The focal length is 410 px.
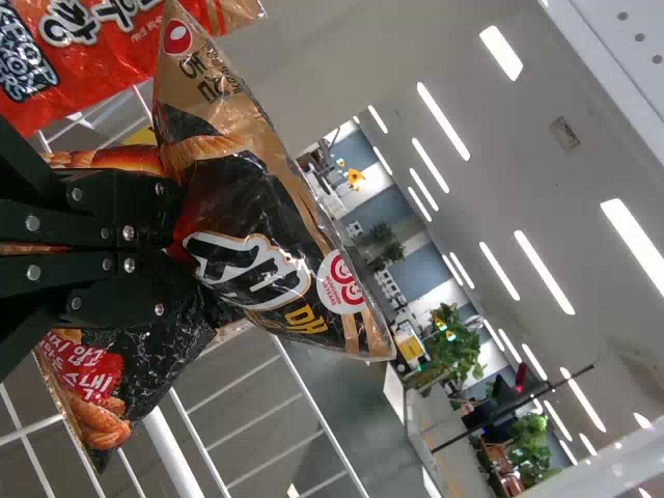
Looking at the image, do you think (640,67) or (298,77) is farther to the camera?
(298,77)

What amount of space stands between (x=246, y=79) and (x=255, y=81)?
1.29 inches

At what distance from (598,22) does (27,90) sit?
340mm

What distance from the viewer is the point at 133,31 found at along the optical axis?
0.251 m

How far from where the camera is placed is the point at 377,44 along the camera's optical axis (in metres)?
1.523

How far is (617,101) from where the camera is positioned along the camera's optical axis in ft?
0.761

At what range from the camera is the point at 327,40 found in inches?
54.06

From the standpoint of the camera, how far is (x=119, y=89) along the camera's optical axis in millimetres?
268

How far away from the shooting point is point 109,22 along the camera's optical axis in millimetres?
248

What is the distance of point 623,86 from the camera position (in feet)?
0.763

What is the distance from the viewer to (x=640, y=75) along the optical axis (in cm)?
23.2

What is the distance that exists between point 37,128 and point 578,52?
33.7 cm

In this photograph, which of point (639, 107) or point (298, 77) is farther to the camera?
point (298, 77)

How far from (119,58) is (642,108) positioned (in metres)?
0.313

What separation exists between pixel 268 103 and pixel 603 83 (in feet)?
4.729

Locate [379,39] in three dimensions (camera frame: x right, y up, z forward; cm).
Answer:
(15.8, 76.9, 150.9)

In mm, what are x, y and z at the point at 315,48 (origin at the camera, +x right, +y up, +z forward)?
(-70, 676, 1383)

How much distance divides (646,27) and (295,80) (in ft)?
4.554

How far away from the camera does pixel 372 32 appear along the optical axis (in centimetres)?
144.8

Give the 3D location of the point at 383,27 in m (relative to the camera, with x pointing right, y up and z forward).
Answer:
(0.166, 0.783, 1.448)
